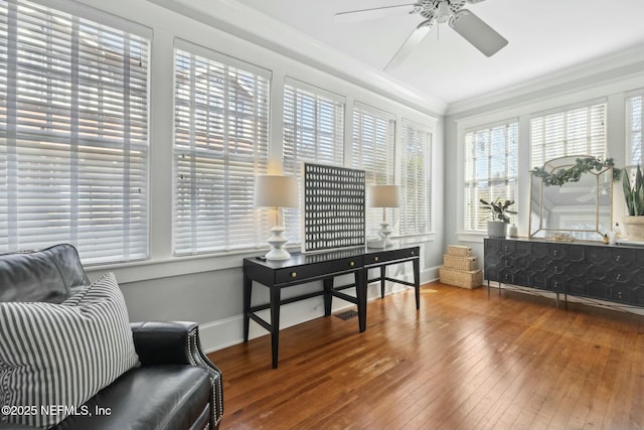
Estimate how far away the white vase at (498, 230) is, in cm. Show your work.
Edge pixels: (487, 229), (507, 229)
Physical span: about 27.5 cm
Span in the image = 507 - 487 = 20 px
Focal length: about 300 px
Depth = focal length * physical span / span in the image = 300 * 27.5 / 20 = 412.5 cm
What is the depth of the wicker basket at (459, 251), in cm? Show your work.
Edge pixels: (446, 249), (472, 252)
Physical span: about 39.7 cm
Span in the image = sqrt((472 - 446)^2 + (252 - 249)^2) = 26 px
Depth = focal length * physical span / span in the image = 300 * 39.7 / 26 = 458.1 cm
